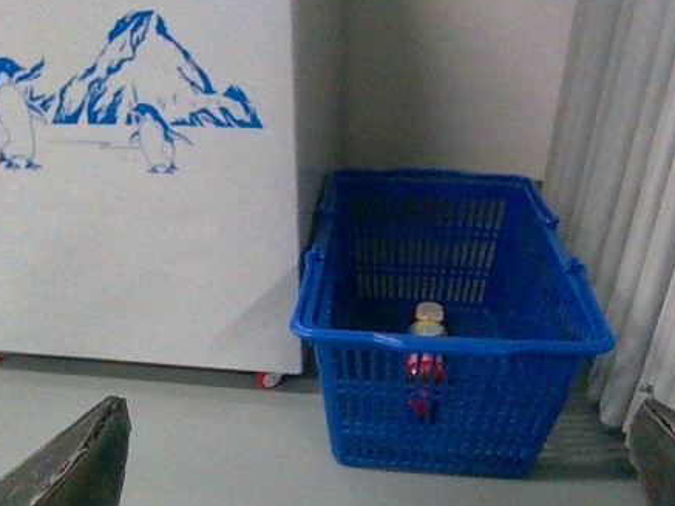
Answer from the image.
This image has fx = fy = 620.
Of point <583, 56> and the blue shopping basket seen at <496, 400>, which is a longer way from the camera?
Point <583, 56>.

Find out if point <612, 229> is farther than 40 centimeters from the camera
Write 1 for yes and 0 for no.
1

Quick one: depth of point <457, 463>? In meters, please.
0.774 meters.

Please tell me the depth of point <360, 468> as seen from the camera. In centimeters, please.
79.2 centimeters.

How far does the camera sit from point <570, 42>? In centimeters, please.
104.7 centimeters.

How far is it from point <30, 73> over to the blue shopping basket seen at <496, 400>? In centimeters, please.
64.6 centimeters.

